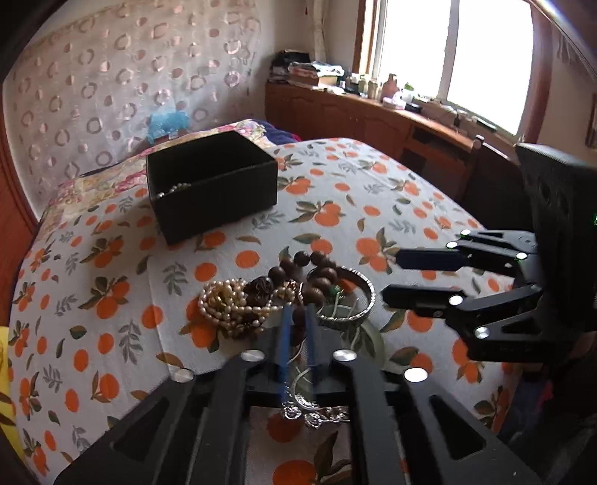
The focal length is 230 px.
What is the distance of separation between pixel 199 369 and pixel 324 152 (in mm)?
369

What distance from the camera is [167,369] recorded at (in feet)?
0.419

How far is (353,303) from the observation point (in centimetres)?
17.9

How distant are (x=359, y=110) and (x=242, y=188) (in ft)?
4.616

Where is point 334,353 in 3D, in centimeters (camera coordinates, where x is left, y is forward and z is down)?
(-1.3, 7.8, 3.6)

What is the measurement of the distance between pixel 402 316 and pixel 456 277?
9.5 cm

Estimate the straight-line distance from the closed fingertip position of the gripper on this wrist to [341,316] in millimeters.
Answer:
53

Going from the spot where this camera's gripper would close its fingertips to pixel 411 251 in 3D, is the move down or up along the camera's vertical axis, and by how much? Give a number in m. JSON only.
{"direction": "up", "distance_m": 0.037}

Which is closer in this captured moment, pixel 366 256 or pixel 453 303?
pixel 453 303

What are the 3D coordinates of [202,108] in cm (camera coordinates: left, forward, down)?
(83.3, 159.0, -127.1)

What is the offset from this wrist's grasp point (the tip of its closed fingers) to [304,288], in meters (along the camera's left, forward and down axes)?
(-0.005, 0.039, -0.009)

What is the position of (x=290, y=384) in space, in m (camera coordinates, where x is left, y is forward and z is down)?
(0.005, 0.132, 0.085)

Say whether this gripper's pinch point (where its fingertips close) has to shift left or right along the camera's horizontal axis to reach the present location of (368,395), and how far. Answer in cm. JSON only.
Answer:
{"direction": "right", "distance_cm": 2.1}

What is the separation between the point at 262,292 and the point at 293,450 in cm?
11.3

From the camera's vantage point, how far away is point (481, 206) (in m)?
0.607

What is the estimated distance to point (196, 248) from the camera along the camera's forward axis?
205mm

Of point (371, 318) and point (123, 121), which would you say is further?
point (123, 121)

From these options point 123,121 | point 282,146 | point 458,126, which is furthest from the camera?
point 123,121

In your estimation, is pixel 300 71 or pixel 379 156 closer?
pixel 379 156

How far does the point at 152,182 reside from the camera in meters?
0.199

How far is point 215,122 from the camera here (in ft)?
5.707

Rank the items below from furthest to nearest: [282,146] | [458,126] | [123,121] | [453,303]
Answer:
[123,121] → [458,126] → [282,146] → [453,303]

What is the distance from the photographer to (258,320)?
6.02 inches

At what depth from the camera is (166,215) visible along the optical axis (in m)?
0.178

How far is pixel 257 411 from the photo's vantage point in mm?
119

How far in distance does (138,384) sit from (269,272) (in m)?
0.138

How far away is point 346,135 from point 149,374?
164.0cm
